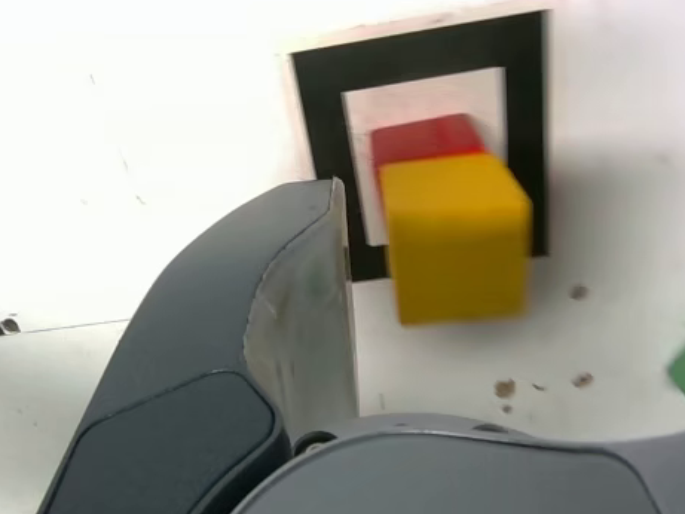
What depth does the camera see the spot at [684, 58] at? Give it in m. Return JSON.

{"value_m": 0.22}

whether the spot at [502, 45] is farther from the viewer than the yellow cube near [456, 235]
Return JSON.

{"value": true}

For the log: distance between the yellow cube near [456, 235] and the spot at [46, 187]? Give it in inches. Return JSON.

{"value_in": 7}

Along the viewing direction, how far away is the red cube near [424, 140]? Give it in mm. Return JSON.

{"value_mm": 216}

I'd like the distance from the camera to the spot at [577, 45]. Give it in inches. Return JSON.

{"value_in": 9}

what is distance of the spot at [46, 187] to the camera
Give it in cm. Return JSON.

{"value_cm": 25}

